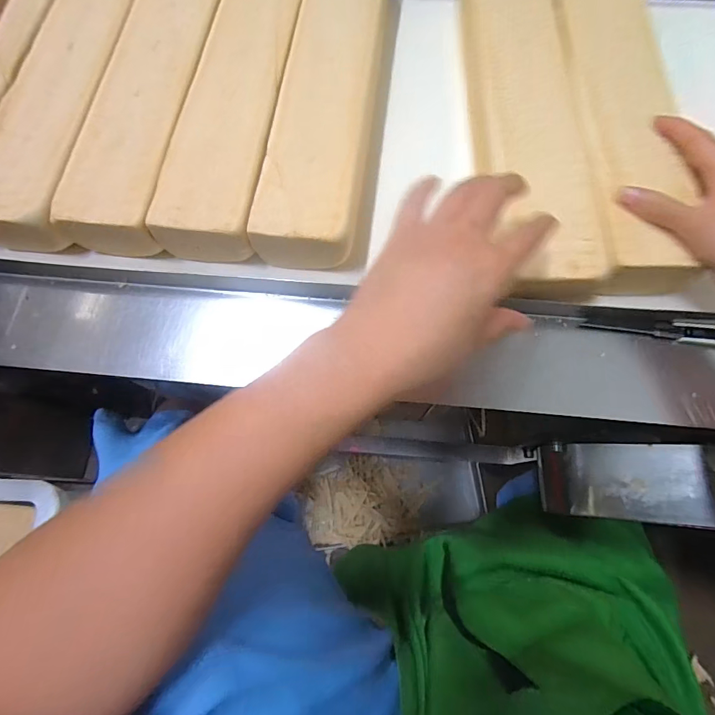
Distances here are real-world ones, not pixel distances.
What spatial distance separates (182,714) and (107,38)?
1.664 ft

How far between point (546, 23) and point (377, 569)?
0.561 m

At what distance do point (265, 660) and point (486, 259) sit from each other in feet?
0.787

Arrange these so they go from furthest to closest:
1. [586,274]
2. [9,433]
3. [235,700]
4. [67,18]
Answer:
[9,433] > [67,18] > [586,274] > [235,700]

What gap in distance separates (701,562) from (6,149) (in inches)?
59.59

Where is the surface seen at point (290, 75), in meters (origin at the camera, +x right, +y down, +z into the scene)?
(-0.058, -0.247, 0.362)

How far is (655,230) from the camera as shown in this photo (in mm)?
308

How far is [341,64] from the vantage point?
0.362 m

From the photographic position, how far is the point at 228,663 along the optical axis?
8.71 inches

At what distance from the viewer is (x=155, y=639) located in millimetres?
169

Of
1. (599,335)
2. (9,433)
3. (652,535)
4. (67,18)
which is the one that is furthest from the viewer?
(652,535)

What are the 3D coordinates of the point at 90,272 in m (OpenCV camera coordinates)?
(-0.228, -0.074, 0.361)

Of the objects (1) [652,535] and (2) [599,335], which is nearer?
(2) [599,335]

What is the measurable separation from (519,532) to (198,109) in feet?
1.918

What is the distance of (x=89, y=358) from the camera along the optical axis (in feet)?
1.088

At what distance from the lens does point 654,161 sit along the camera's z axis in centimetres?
32.8

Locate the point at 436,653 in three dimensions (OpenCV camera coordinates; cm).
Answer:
(7.1, 26.4, 39.6)

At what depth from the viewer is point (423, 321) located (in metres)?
0.204

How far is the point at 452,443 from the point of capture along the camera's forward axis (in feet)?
3.898

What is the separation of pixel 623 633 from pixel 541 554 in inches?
3.98

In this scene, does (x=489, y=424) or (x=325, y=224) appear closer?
(x=325, y=224)

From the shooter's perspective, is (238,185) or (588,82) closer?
(238,185)

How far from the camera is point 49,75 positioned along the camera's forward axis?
362 millimetres
